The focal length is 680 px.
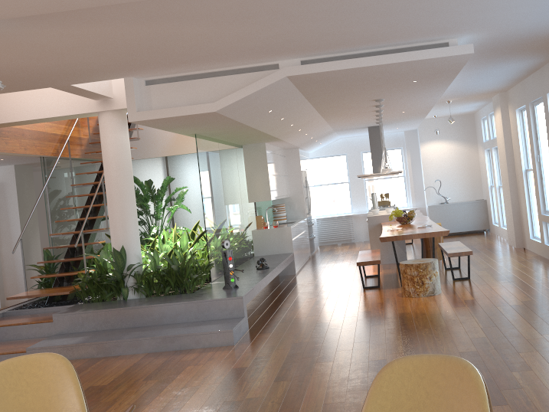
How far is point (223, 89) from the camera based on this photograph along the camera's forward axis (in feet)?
22.2

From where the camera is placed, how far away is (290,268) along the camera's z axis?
37.7 feet

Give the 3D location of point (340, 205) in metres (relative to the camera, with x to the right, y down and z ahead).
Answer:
(1.61, -0.01, 16.52)

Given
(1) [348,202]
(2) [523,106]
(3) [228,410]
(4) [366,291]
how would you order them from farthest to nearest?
(1) [348,202], (2) [523,106], (4) [366,291], (3) [228,410]

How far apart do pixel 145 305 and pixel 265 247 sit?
4.34 m

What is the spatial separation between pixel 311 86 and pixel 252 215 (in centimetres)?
479

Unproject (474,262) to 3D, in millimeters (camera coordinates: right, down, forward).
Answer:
(3100, 874, 10411)

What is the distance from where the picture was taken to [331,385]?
4.91 m

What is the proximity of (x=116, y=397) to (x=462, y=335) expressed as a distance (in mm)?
2914

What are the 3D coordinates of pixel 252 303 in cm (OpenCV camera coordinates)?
(-29, 128, 899)

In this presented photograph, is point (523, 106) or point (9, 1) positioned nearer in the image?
point (9, 1)

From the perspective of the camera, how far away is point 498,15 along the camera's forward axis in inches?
220

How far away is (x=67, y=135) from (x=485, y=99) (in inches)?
291

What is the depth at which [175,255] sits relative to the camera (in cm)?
890

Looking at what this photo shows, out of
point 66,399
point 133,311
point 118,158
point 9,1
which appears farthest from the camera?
point 118,158

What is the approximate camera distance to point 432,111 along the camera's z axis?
44.8 feet

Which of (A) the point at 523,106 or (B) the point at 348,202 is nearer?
(A) the point at 523,106

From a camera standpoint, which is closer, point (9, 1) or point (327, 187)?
point (9, 1)

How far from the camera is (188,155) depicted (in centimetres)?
1238

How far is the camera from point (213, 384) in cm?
535

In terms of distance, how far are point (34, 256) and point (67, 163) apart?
235 centimetres

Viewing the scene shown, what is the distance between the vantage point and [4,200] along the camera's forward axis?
461 inches

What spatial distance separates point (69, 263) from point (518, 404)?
6.56 metres
